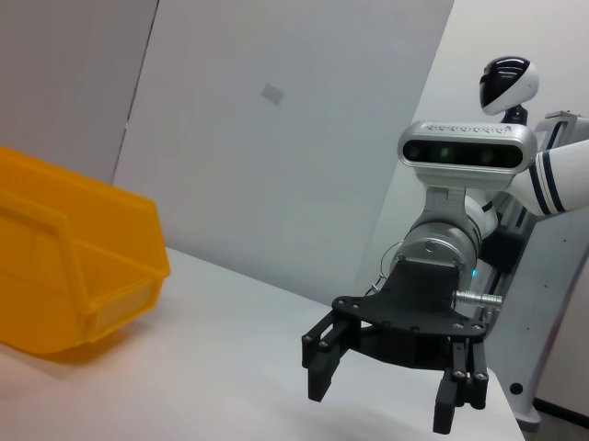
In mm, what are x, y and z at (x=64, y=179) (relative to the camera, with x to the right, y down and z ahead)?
(-213, -42, 537)

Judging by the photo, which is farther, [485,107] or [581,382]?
[581,382]

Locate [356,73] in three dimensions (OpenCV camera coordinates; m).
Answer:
(0.095, -0.209, 0.785)

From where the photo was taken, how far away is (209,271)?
0.776 m

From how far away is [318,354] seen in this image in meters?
0.371

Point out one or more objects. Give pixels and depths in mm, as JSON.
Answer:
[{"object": "yellow trash can", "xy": [69, 279], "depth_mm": 405}]

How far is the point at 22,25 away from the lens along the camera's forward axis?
29.30 inches

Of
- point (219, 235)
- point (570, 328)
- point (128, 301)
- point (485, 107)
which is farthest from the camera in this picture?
point (570, 328)

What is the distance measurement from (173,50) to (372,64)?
28.8cm

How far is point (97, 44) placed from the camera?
0.739 meters

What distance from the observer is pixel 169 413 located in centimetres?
41.8

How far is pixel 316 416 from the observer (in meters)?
0.481

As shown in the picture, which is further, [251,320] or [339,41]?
[339,41]

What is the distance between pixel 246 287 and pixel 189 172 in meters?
0.205

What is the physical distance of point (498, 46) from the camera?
230.1cm

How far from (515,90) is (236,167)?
141.5 centimetres

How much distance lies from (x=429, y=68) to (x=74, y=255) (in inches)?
22.17

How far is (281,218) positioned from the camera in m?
0.827
